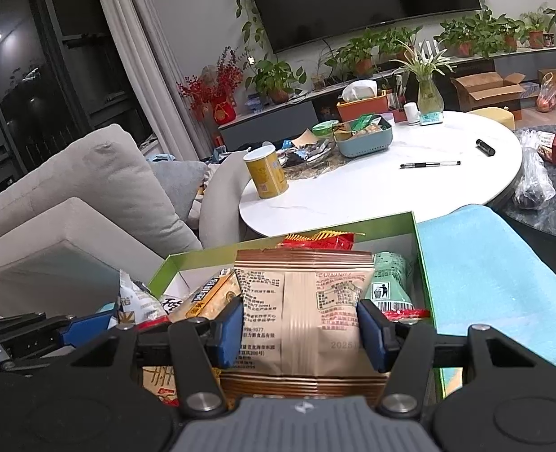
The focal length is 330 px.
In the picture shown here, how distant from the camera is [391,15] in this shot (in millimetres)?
1857

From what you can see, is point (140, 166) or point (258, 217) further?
point (258, 217)

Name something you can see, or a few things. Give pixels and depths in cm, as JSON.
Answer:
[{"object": "tan bag", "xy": [305, 309], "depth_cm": 13.4}, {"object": "blue cloth", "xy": [496, 268], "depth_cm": 26.4}]

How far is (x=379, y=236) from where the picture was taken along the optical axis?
0.984ft

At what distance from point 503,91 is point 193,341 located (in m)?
2.162

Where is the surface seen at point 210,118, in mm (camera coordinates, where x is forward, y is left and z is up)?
(2285, 492, 772)

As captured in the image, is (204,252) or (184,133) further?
(184,133)

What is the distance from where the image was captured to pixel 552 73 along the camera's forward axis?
59.99 inches

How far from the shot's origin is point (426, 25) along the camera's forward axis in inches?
73.55

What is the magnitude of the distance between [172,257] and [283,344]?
281 millimetres

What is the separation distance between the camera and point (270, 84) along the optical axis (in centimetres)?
207.5

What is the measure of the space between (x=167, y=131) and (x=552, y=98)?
2662mm

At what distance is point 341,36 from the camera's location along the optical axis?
2.025 m

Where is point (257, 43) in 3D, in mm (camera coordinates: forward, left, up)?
(2089, 160, 1275)

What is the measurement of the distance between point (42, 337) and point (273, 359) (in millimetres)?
147

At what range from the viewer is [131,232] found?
0.524m

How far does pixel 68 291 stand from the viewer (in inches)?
18.91

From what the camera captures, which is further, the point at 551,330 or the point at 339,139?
the point at 339,139
